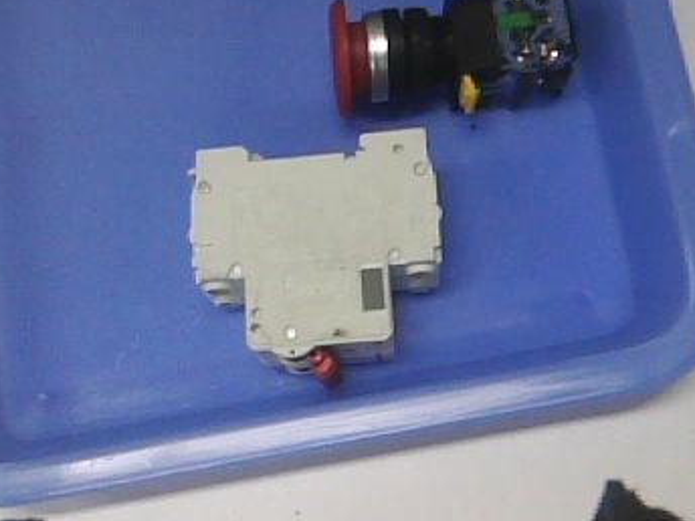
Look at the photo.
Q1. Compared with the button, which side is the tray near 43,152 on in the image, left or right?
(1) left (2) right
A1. (1)

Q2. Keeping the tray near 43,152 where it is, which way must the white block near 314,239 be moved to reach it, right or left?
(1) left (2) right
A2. (1)

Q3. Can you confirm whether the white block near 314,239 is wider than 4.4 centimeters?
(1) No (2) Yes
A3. (2)

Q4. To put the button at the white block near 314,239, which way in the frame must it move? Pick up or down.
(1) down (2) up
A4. (1)

